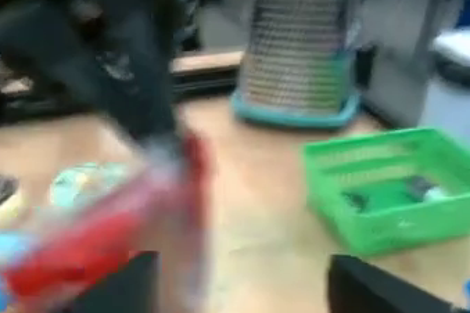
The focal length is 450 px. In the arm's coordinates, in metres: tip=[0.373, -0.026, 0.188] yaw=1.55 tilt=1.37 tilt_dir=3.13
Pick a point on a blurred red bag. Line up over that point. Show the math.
Blurred red bag: pixel (99, 240)
Spot straight below the gripper: below the image
Offset right in the image ~ -0.040 m
Offset up in the image ~ 0.022 m
Image right, in the arm's axes = (cos(yaw), sin(yaw)) = (cos(1.55), sin(1.55)) = (0.021, 1.000)
Image up, in the arm's axes = (-sin(yaw), cos(yaw)) = (-1.000, 0.021)
Move = offset right * image right + offset up * image up = -0.040 * (0.021, 1.000) + 0.022 * (-1.000, 0.021) = (-0.023, -0.040) m
Target = tip + move = (0.373, -0.026) + (-0.023, -0.040) = (0.350, -0.066) m
Length of the move = sqrt((-0.023)**2 + (-0.040)**2) = 0.046 m
Lined up already (within 0.02 m)? 0.046 >= 0.02, so no
